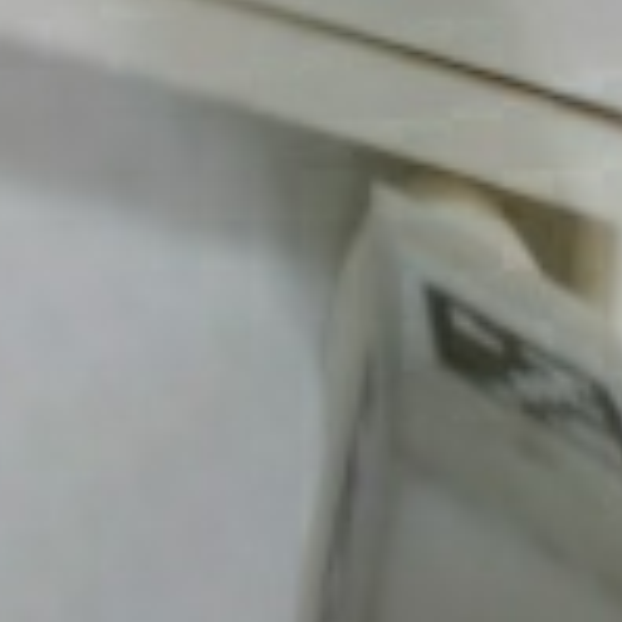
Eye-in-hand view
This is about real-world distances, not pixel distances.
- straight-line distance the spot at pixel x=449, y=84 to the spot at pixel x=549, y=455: 2.1 inches
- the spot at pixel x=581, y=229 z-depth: 5.0 inches
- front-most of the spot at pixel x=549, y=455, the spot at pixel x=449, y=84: the spot at pixel x=549, y=455
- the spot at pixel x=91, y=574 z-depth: 6.3 inches
